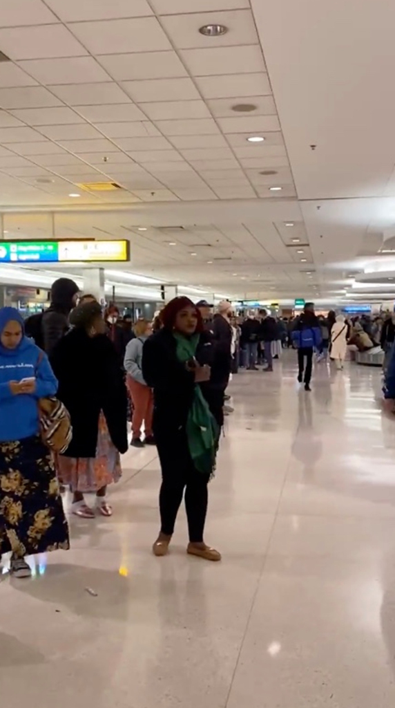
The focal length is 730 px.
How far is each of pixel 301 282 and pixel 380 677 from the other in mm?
33590

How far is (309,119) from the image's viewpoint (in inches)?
296

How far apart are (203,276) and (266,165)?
69.3ft

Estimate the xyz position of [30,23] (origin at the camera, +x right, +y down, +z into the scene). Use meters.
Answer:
(-1.18, -2.34, 5.20)

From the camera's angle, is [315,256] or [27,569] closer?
[27,569]

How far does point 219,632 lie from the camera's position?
11.7ft

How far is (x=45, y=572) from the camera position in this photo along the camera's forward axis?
4.44 metres

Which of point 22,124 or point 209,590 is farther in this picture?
point 22,124

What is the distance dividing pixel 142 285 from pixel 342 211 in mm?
24009

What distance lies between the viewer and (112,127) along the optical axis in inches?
318

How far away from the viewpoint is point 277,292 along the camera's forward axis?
48.1 metres

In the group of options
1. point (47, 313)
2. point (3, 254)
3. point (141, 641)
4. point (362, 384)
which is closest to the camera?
point (141, 641)

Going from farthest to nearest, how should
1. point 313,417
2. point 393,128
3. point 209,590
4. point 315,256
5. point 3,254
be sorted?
point 315,256 > point 3,254 > point 313,417 > point 393,128 > point 209,590

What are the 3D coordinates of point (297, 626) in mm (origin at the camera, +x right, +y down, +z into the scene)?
(497, 1345, 3637)

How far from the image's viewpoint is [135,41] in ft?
18.2

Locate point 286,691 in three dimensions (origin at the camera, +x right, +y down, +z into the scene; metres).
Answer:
(0.37, 1.38, 3.01)

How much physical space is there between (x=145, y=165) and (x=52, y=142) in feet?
5.17

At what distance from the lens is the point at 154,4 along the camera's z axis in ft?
15.9

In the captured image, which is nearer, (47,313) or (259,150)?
(47,313)

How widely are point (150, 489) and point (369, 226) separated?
1070cm

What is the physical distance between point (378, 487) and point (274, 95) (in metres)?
3.67

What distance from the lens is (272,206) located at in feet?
42.9

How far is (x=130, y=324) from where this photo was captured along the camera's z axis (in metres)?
11.9
